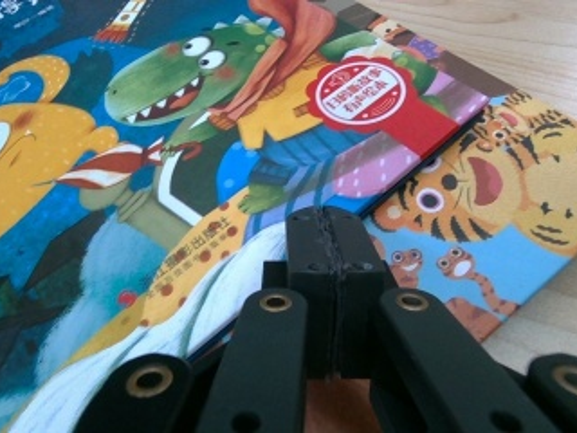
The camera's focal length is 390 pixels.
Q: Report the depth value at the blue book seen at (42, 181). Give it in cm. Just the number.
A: 12.9
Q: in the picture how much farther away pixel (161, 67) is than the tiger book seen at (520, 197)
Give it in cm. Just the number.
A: 4.8
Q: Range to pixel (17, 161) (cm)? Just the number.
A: 14.0
